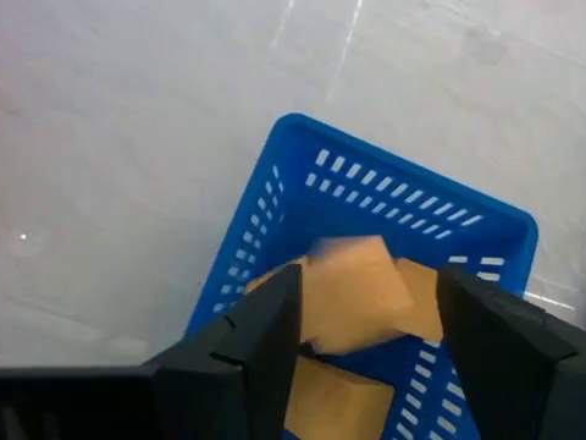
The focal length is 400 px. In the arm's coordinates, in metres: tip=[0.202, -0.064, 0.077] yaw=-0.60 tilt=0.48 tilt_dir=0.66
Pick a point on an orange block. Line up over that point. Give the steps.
Orange block: pixel (340, 401)
Going straight down, the gripper lands at: (350, 277)
Error right in the picture ≈ -0.001 m
Error up in the picture ≈ -0.052 m
Picture right, in the arm's axes = (cos(yaw), sin(yaw)) = (cos(-0.60), sin(-0.60)) = (0.825, -0.565)
Picture up, in the arm's axes = (-sin(yaw), cos(yaw)) = (0.565, 0.825)
Move = error right × picture right + error up × picture up = -0.001 × (0.825, -0.565) + (-0.052) × (0.565, 0.825) = (-0.030, -0.042) m
Target = tip + move = (0.202, -0.064) + (-0.030, -0.042) = (0.172, -0.106) m
Distance to move = √((-0.030)² + (-0.042)²) = 0.052 m
Lined up before moving (within 0.02 m)? 0.052 ≥ 0.02, so no
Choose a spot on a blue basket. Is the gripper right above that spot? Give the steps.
Blue basket: pixel (375, 193)
Going straight down, the gripper lands at: (350, 277)
Error right in the picture ≈ 0.014 m
Error up in the picture ≈ 0.036 m
Picture right, in the arm's axes = (cos(yaw), sin(yaw)) = (cos(-0.60), sin(-0.60)) = (0.825, -0.565)
Picture up, in the arm's axes = (-sin(yaw), cos(yaw)) = (0.565, 0.825)
Move = error right × picture right + error up × picture up = 0.014 × (0.825, -0.565) + 0.036 × (0.565, 0.825) = (0.032, 0.022) m
Target = tip + move = (0.202, -0.064) + (0.032, 0.022) = (0.234, -0.042) m
Distance to move = √(0.032² + 0.022²) = 0.039 m
Lined up (within 0.02 m)? 0.039 ≥ 0.02, so no
